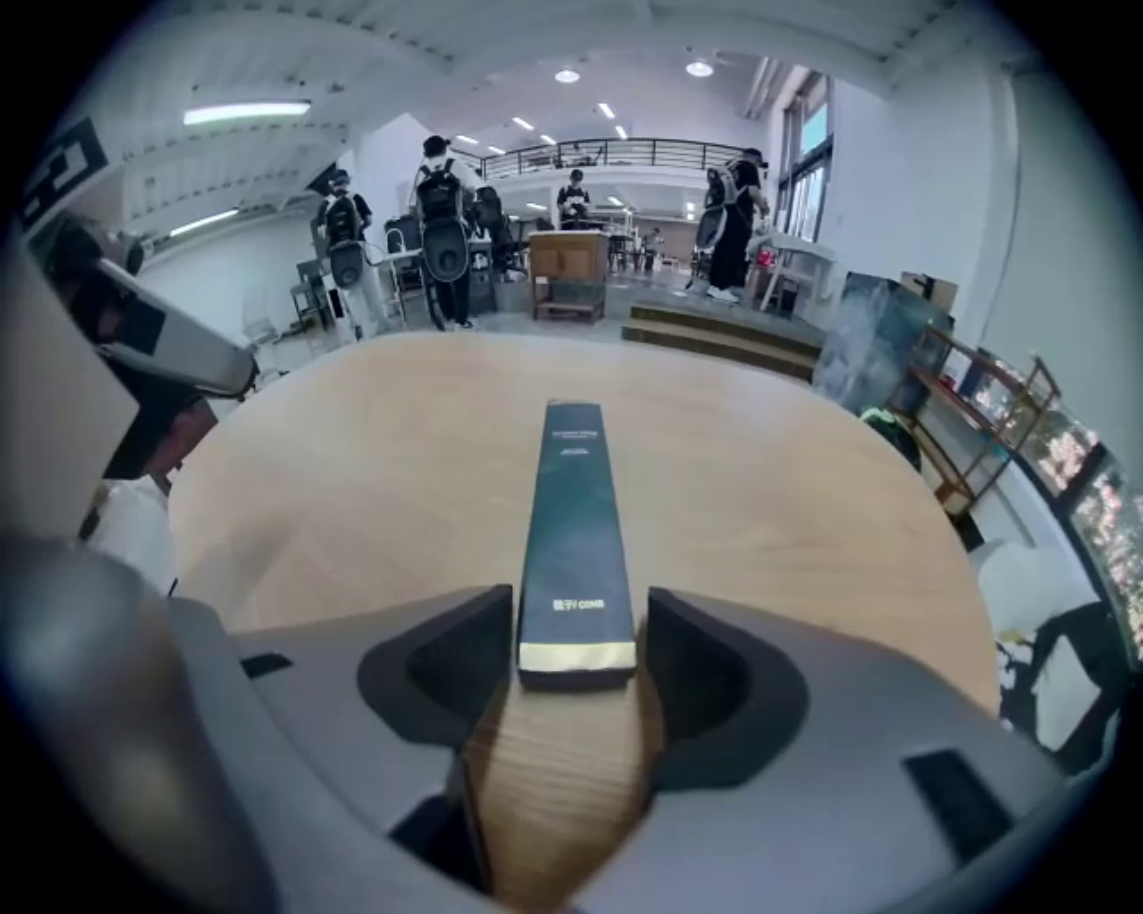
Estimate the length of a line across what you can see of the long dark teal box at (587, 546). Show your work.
Physical size ≈ 3.8 cm
Edge pixels: (527, 546), (622, 546)
Apparent size = 622 - 527 = 95 px
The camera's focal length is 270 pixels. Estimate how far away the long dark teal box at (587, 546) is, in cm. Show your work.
Distance = focal length × physical size / apparent size = 270 × 3.8 / 95 = 10.8 cm
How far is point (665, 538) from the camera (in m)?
0.142
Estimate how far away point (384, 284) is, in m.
2.723
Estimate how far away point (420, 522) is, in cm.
14.7
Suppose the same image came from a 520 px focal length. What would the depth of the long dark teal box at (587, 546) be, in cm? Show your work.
Distance = focal length × physical size / apparent size = 520 × 3.8 / 95 = 20.8 cm
